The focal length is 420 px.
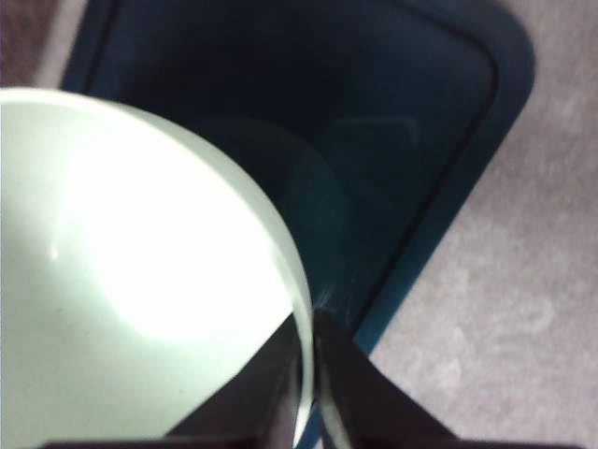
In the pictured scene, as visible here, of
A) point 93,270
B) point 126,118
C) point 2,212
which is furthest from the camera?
point 93,270

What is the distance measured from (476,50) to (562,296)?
3.86 inches

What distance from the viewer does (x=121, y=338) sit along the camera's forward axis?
0.163 meters

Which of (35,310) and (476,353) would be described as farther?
(476,353)

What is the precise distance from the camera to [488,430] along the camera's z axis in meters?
0.178

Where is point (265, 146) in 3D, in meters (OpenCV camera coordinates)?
(-0.016, -0.030, 0.166)

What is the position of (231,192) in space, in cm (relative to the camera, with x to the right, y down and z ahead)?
(-1.7, -0.7, 9.4)

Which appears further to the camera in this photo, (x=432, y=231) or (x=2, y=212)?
(x=432, y=231)

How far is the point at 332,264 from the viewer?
17.1 cm

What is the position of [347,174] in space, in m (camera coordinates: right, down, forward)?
(0.015, -0.019, 0.163)

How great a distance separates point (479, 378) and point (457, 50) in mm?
128

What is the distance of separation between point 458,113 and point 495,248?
53 millimetres

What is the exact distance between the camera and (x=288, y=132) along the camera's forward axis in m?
0.164

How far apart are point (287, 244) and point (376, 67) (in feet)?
0.266

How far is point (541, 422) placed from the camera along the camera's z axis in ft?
0.571

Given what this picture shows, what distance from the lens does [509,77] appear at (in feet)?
0.476

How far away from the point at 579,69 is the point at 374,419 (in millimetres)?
143

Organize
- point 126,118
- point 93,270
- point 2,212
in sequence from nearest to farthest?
point 126,118
point 2,212
point 93,270

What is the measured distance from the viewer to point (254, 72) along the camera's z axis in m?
0.161

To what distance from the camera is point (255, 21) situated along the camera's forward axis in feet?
0.517

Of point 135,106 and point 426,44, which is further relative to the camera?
point 135,106

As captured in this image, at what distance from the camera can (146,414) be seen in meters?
0.151
